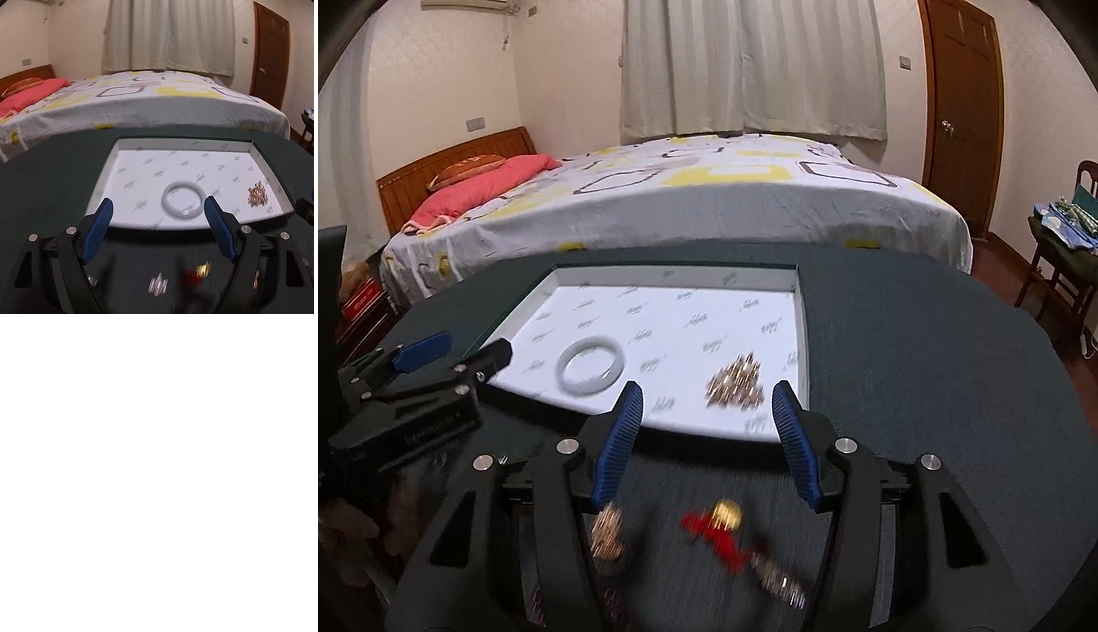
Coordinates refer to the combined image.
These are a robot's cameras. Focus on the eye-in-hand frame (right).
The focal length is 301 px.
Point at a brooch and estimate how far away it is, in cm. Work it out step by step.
Pixel: (736, 382)
Edges: (706, 385), (758, 379)
Size in the image = sqrt((758 - 706)^2 + (385 - 379)^2) = 52 px
True size ≈ 4.2 cm
Distance = focal length * true size / size in the image = 301 * 4.2 / 52 = 24.3 cm
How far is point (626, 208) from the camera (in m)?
0.535
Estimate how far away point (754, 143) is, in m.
1.162
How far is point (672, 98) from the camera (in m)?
1.478
